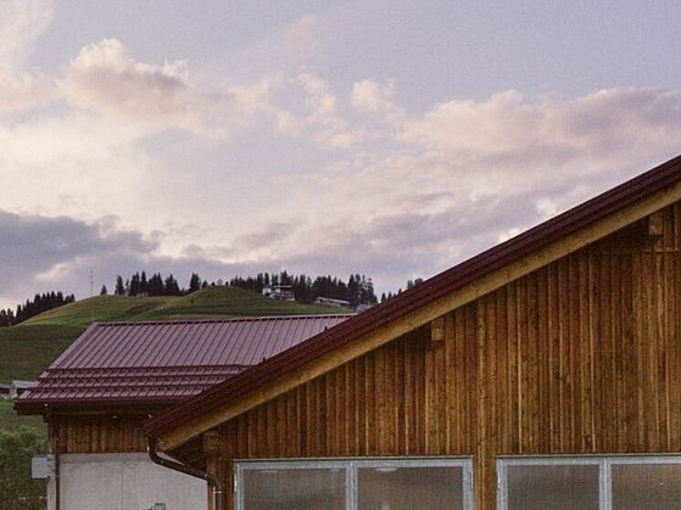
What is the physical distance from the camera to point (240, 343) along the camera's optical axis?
32282mm

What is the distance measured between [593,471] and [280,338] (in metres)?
13.2

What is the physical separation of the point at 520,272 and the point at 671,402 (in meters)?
2.43

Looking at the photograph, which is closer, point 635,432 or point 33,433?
point 635,432

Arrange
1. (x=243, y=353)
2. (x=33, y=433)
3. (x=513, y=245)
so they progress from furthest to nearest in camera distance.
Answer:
(x=33, y=433) → (x=243, y=353) → (x=513, y=245)

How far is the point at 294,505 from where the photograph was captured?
20.9 metres

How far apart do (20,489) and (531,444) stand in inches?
1411

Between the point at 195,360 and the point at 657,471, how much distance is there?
12.6m

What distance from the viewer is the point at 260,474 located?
68.9 ft

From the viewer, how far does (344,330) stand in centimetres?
2019

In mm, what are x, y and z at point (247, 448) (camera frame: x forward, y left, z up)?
(20910, 1208, -2522)

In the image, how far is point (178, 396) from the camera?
94.6 ft

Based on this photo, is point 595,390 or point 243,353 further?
point 243,353

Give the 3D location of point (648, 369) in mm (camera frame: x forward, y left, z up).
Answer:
(20384, -3787, -1414)

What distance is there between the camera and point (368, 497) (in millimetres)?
20766

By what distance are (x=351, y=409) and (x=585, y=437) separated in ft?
9.60

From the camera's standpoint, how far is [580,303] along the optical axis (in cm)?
2051

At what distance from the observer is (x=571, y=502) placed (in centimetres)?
2044

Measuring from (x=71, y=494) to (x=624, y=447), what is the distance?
40.3ft

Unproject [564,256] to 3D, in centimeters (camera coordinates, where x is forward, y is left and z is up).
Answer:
(2041, -278, -1)

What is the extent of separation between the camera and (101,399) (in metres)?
28.8

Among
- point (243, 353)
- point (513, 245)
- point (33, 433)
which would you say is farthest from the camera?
point (33, 433)

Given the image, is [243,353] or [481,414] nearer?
[481,414]
